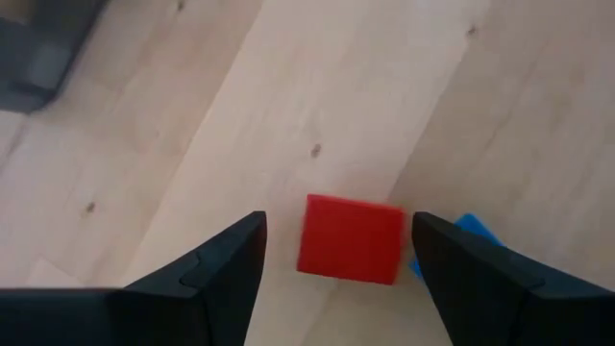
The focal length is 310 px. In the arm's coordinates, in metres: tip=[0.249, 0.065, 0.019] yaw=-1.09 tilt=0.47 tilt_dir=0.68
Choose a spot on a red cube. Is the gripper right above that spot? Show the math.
Red cube: at (351, 238)
Going straight down, the gripper lands at: (339, 229)
Error right in the image ≈ 0.004 m
Error up in the image ≈ -0.003 m
Image right, in the arm's axes = (cos(yaw), sin(yaw)) = (cos(-1.09), sin(-1.09)) = (0.462, -0.887)
Image up, in the arm's axes = (-sin(yaw), cos(yaw)) = (0.887, 0.462)
Move = error right * image right + error up * image up = 0.004 * (0.462, -0.887) + (-0.003) * (0.887, 0.462) = (-0.001, -0.005) m
Goal = tip + move = (0.249, 0.065) + (-0.001, -0.005) = (0.248, 0.060) m
Length of the move = sqrt((-0.001)^2 + (-0.005)^2) = 0.005 m
Lined up (within 0.02 m)? 0.005 < 0.02, so yes
